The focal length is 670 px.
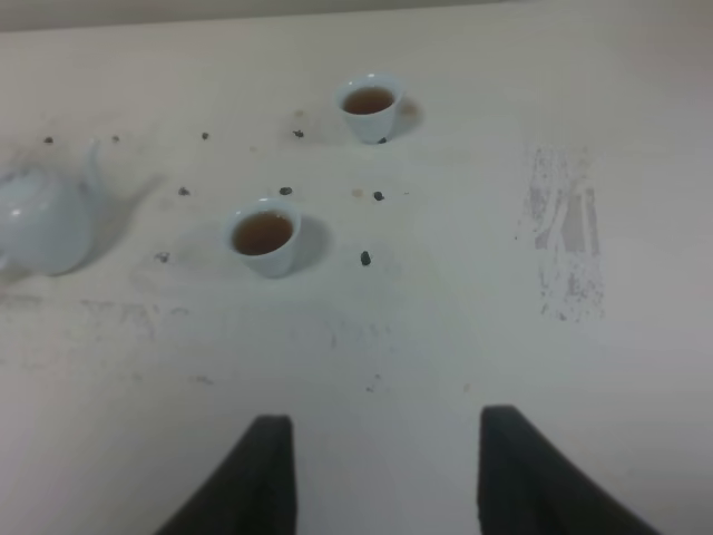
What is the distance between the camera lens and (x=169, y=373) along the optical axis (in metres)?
0.45

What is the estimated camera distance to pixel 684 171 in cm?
49.9

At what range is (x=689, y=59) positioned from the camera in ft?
1.92

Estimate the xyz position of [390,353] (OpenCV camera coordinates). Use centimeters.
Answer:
(2.3, 5.3, 43.3)

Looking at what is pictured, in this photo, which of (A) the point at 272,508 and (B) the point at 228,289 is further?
(B) the point at 228,289

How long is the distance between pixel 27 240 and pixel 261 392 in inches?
8.24

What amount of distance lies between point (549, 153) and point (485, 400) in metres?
0.23

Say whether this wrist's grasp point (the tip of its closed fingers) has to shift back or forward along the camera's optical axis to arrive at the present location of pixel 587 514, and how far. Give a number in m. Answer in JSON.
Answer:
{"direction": "back", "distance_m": 0.038}

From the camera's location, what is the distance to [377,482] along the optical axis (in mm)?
378

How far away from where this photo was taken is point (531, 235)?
1.576ft

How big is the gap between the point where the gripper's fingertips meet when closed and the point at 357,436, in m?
0.29

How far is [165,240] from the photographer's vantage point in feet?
1.75

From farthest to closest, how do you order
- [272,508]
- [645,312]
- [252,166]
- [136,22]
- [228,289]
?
[136,22] > [252,166] > [228,289] > [645,312] > [272,508]

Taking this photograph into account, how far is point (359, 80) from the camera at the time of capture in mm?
562

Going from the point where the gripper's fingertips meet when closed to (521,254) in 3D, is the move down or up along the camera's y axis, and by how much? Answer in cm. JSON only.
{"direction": "up", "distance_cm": 4.3}

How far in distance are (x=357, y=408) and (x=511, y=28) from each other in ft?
1.42

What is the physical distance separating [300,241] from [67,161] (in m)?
0.26

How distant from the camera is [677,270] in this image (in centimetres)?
44.3

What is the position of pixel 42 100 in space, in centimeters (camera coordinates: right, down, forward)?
(-31.9, -17.5, 69.5)

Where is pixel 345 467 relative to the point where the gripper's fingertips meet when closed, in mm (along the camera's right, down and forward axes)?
(-10, 82, 266)

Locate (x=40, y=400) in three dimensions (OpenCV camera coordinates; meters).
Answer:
(-0.208, 0.085, 0.450)

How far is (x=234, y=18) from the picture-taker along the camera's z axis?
0.76 meters

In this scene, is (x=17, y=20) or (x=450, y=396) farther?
(x=17, y=20)

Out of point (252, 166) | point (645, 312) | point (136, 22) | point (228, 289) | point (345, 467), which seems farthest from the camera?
point (136, 22)

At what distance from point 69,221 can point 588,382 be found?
1.264 ft

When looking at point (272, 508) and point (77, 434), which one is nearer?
point (272, 508)

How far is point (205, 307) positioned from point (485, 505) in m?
0.39
